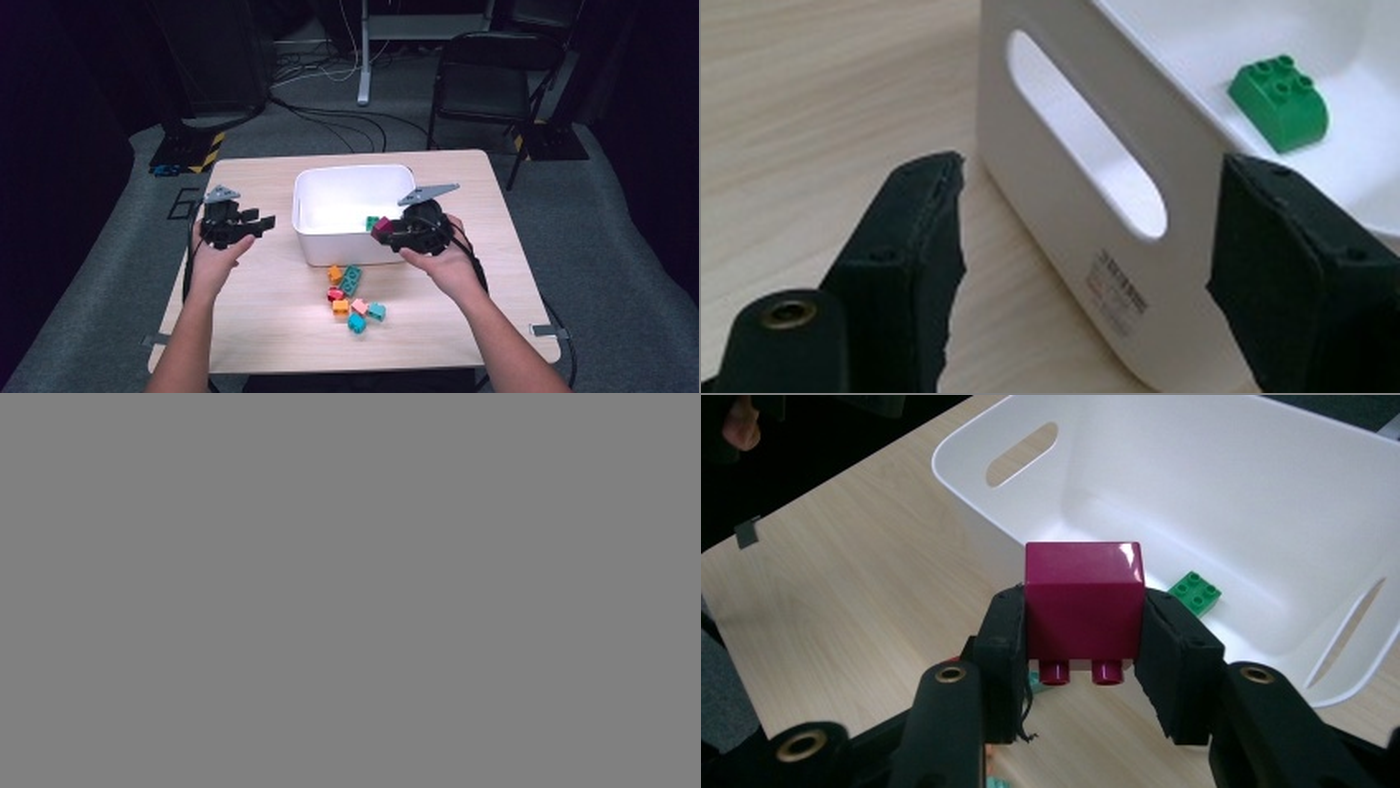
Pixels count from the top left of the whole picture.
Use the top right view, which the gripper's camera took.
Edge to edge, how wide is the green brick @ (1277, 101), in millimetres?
In reality, the green brick @ (1277, 101) is 36 millimetres wide.

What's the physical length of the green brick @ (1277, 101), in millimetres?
A ruler laid along the green brick @ (1277, 101) would read about 55 millimetres.

